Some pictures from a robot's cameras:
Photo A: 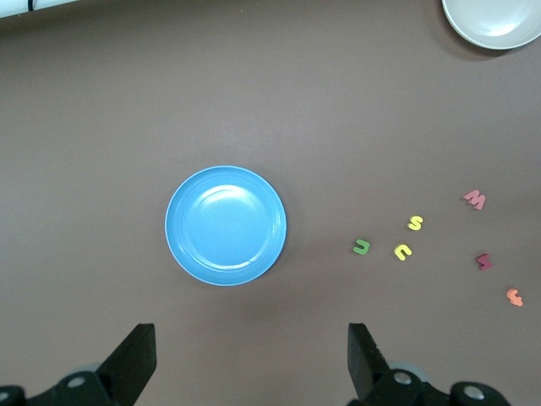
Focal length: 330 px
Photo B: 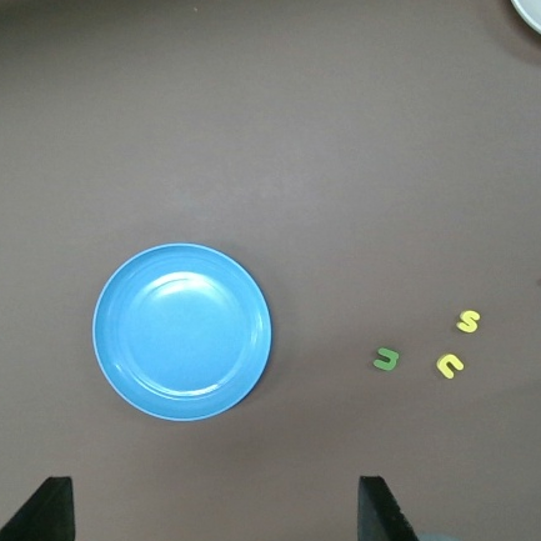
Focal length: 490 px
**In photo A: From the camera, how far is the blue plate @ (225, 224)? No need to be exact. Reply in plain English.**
I'd estimate 553 mm.

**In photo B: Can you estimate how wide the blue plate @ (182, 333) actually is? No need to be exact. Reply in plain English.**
It measures about 200 mm.

